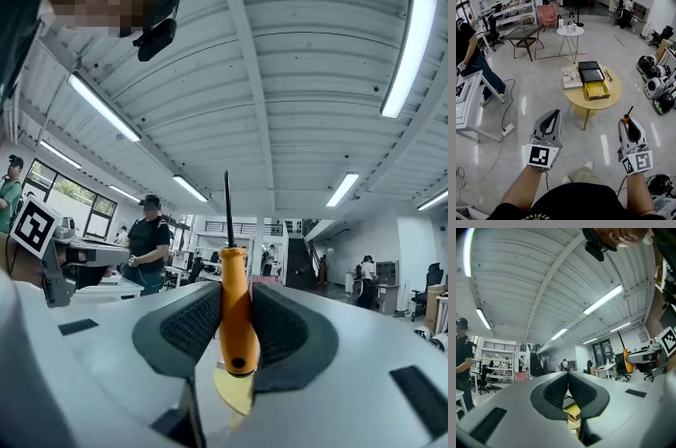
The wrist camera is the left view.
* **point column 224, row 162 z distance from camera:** 266cm
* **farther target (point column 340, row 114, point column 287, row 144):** point column 287, row 144
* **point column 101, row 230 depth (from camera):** 532cm
